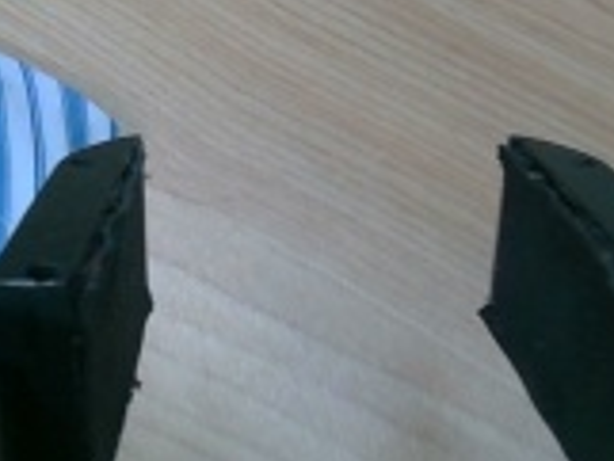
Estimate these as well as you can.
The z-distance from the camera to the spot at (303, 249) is 6 inches.
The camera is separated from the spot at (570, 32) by 7 inches.
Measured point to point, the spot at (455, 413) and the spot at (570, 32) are 3 inches apart.
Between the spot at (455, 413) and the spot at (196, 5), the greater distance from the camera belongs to the spot at (196, 5).
